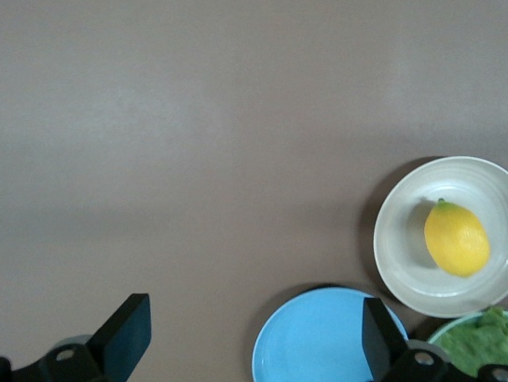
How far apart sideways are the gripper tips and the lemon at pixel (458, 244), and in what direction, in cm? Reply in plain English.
Lining my fingers up with the lemon at pixel (458, 244) takes a sideways move of 19.9 cm right.
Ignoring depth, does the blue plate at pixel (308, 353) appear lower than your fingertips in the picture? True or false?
True.
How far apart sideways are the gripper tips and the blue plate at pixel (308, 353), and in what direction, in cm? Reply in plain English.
Lining my fingers up with the blue plate at pixel (308, 353) takes a sideways move of 4.7 cm right.
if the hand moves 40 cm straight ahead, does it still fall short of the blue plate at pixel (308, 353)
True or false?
false
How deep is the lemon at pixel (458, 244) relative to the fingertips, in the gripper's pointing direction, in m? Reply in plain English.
The gripper's remaining advance to be level with the lemon at pixel (458, 244) is 0.216 m.
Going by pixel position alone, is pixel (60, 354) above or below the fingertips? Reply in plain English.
In the image, pixel (60, 354) is below the fingertips.
